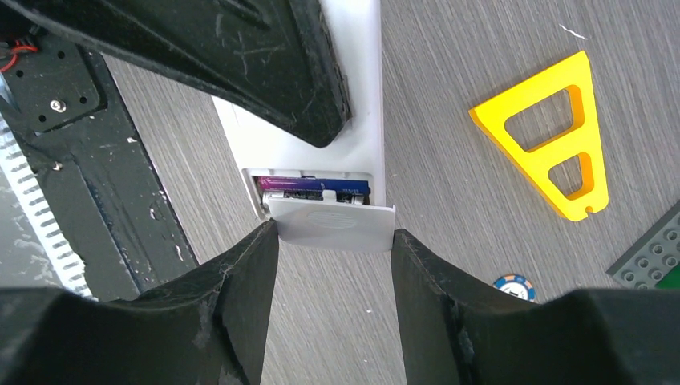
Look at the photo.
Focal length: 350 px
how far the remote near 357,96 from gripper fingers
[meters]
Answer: Close to 0.067 m.
